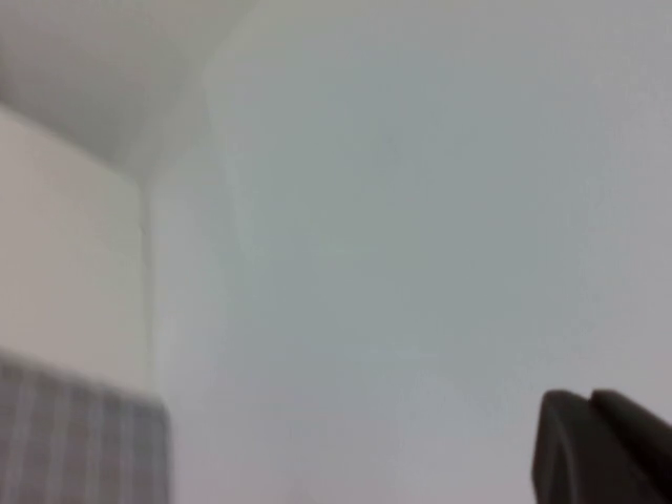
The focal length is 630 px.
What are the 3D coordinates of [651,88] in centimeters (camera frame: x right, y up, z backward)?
(21.9, 12.2, -44.2)

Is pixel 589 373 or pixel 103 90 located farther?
pixel 103 90

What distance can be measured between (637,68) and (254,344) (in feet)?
1.42

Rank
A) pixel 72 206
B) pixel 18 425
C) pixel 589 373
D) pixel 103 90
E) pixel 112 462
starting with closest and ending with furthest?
pixel 589 373
pixel 18 425
pixel 112 462
pixel 72 206
pixel 103 90

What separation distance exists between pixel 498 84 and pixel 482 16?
8.6cm

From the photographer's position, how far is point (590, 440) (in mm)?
95

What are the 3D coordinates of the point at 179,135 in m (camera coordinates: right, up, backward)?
(-0.244, 0.206, -1.008)

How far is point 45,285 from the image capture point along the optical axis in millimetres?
760

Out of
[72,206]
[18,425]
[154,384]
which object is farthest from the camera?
[72,206]

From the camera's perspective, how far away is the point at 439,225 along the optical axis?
1.781ft

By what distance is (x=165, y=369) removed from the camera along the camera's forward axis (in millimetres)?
779

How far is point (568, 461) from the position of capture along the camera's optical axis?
9.1cm

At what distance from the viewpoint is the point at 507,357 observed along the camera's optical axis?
459 millimetres

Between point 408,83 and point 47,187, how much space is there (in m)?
0.55

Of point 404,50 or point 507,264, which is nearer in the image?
point 507,264

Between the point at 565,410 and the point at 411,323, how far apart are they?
42.7cm

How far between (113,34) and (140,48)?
0.04 meters

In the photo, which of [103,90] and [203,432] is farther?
[103,90]

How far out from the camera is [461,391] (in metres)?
0.48

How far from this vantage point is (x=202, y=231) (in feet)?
2.77

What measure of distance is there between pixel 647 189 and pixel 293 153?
41.8cm

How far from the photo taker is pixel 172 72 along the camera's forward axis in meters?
1.08

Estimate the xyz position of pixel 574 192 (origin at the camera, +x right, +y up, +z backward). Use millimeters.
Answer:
(173, 53, -461)
